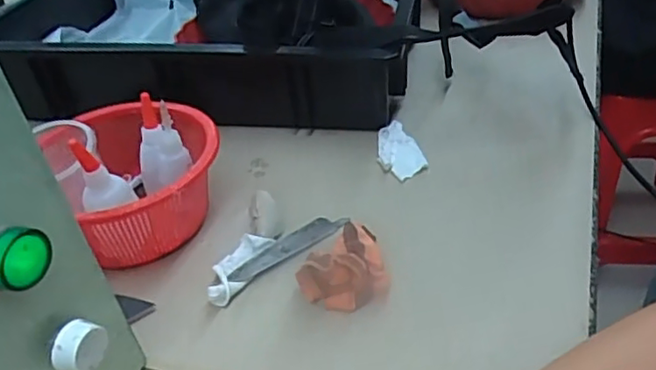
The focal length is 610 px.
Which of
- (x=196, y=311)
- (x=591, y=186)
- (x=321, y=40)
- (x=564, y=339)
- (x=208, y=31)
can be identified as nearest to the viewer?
(x=564, y=339)

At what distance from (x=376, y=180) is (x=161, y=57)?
23.1cm

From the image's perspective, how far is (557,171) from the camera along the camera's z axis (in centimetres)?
51.3

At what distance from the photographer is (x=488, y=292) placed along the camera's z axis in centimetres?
42.8

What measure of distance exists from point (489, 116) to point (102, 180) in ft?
1.163

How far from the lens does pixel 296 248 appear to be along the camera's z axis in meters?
0.477

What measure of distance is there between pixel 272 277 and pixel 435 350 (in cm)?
13.1

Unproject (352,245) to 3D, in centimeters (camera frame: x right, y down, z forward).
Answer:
(1.9, 4.3, 44.5)

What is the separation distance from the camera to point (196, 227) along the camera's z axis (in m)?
0.511

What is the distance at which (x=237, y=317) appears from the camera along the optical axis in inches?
16.96

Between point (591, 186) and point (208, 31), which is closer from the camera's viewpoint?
point (591, 186)

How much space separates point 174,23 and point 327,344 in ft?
1.807

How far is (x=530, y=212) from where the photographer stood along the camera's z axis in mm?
483

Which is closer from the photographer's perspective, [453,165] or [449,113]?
[453,165]

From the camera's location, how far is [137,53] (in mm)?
580

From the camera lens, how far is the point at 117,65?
1.960 ft

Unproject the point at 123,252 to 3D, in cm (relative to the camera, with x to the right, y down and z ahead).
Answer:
(-15.3, 5.0, 48.5)

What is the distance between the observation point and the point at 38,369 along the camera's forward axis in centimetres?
33.0

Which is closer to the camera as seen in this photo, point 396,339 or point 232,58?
point 396,339

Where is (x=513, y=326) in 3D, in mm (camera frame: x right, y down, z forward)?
(126, 96, 406)

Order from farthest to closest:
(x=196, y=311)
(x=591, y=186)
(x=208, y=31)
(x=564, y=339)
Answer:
(x=208, y=31) → (x=591, y=186) → (x=196, y=311) → (x=564, y=339)

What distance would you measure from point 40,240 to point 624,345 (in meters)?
0.293

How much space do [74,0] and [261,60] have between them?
38.0 cm
